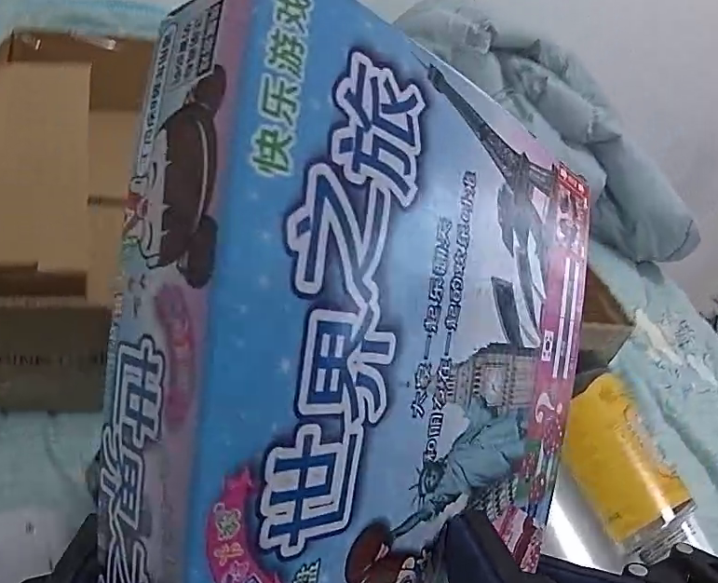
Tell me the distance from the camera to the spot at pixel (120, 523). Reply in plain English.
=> Somewhere near 78 mm.
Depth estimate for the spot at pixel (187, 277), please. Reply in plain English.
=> Looks like 73 mm.
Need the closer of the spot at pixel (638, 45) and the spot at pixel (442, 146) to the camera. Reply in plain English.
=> Closer: the spot at pixel (442, 146)
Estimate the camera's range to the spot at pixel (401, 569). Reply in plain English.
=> Maybe 103 mm.
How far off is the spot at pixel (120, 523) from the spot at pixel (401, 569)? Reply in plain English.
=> Best guess: 55 mm.
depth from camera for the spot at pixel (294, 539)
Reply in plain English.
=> 81 mm.
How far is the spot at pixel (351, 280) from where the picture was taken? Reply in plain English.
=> 87 mm from the camera.
